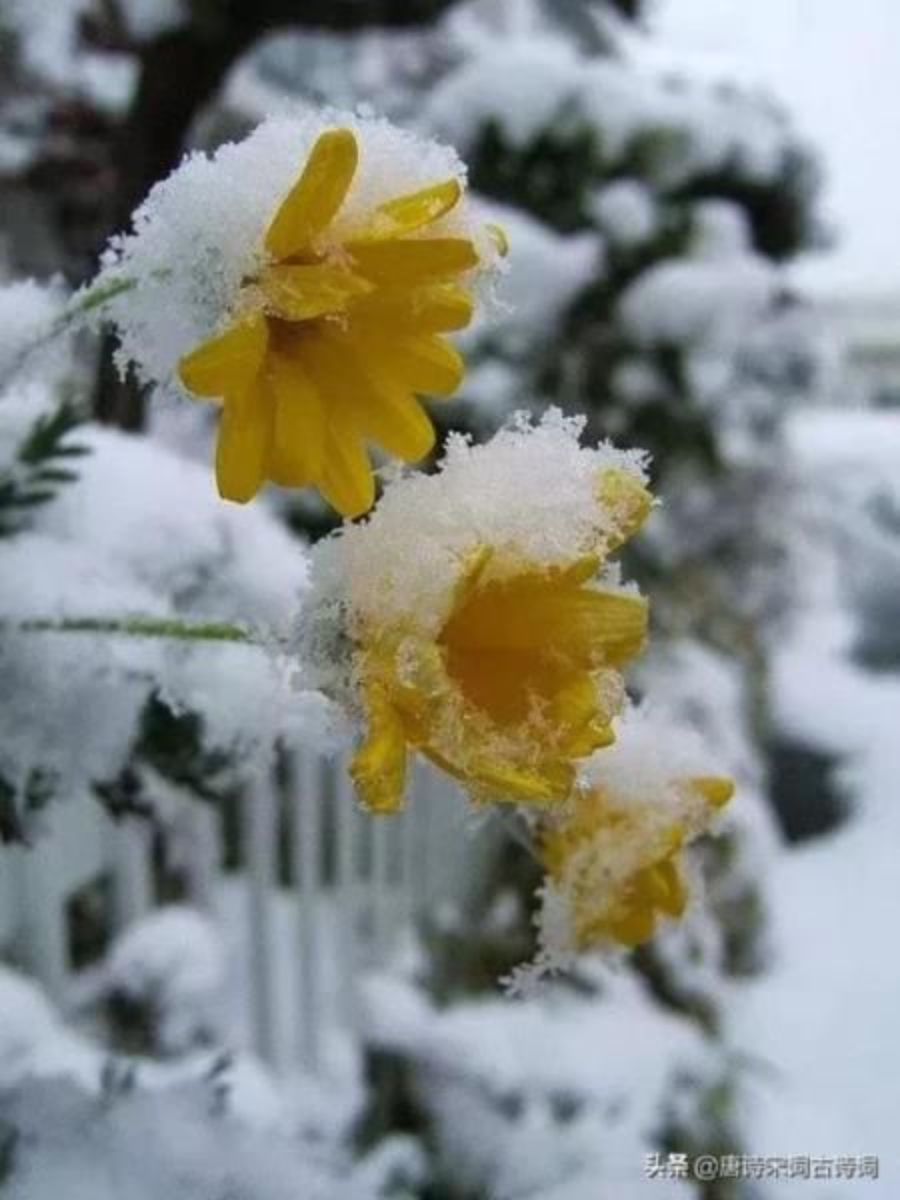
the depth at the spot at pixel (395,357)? 26.0cm.
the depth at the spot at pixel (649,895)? 30.3cm.
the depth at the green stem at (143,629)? 29.4cm.
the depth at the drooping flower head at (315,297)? 24.8cm.
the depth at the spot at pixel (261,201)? 25.5cm.
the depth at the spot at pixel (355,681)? 25.2cm.
